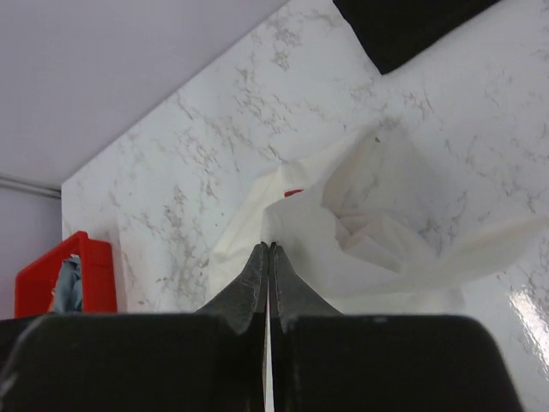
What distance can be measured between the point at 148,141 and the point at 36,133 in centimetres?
25.9

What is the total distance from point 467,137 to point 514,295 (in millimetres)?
192

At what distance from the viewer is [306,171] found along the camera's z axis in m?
0.528

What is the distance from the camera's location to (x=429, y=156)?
436 mm

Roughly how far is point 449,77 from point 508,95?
0.246 feet

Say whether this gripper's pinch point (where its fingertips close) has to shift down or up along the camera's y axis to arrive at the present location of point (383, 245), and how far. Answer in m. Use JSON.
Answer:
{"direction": "down", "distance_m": 0.026}

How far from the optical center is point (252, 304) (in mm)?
84

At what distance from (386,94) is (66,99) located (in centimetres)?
64.0

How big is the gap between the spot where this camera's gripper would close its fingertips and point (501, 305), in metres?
0.344

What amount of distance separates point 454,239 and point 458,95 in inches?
7.39

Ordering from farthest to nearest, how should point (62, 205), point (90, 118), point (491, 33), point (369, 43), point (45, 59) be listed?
point (62, 205), point (90, 118), point (45, 59), point (369, 43), point (491, 33)

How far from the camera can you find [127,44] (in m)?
0.621

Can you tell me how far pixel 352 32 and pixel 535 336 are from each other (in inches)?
18.92

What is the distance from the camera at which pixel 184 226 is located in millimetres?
649

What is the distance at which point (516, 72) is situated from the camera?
1.318ft

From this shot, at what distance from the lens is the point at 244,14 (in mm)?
626

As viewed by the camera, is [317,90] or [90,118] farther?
[90,118]

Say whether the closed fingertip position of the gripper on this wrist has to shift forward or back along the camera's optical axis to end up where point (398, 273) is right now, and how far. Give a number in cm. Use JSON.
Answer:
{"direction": "forward", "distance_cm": 24.4}

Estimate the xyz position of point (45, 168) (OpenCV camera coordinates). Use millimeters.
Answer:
(-604, -101, 882)

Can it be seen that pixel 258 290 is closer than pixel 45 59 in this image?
Yes

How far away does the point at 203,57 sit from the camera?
0.693 metres

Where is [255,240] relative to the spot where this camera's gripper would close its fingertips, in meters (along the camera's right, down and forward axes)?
(-0.027, 0.035, 0.405)

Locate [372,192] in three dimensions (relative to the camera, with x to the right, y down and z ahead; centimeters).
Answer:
(13.9, -2.0, 46.6)

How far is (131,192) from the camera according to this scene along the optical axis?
30.01 inches

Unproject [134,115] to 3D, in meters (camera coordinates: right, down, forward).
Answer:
(-0.328, -0.216, 0.789)

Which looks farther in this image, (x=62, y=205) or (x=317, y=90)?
(x=62, y=205)

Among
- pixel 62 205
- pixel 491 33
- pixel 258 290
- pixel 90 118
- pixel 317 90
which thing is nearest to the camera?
pixel 258 290
